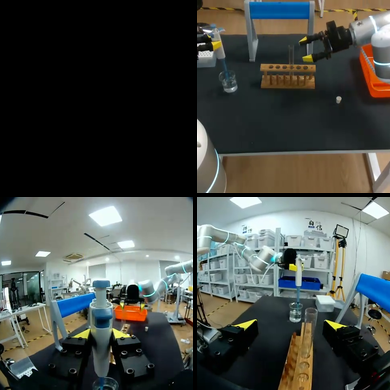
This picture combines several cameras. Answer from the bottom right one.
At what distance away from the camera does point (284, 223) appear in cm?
193.5

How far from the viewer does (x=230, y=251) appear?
189.8 cm

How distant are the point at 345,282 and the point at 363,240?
1.45 meters

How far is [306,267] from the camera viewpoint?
1.70 meters

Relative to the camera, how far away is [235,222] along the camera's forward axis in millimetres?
1970

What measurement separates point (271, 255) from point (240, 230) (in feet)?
9.18

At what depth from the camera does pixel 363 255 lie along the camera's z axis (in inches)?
75.96

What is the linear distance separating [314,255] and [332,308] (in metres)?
1.34

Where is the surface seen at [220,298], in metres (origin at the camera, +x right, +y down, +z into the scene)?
(-2.324, 0.204, 2.291)

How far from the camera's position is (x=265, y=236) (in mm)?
1616

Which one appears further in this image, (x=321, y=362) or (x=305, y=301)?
(x=305, y=301)

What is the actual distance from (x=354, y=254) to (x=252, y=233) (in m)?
2.96

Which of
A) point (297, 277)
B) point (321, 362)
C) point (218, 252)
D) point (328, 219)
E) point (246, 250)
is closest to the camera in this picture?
point (321, 362)

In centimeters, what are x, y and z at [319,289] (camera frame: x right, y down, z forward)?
(52.4, -7.6, 179.6)

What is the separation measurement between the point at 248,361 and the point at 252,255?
1.940 ft

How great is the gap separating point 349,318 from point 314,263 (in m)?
1.41

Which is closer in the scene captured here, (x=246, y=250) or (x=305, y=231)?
(x=246, y=250)

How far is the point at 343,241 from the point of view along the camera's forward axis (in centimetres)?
148.2

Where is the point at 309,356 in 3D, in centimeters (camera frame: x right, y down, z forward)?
(3.8, 14.5, 17.4)

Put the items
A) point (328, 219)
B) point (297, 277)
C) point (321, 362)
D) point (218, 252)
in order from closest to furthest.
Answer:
point (321, 362) < point (297, 277) < point (328, 219) < point (218, 252)

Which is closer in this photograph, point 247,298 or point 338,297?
point 338,297

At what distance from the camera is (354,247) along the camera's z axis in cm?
190.4

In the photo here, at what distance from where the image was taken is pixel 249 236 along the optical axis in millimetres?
1663
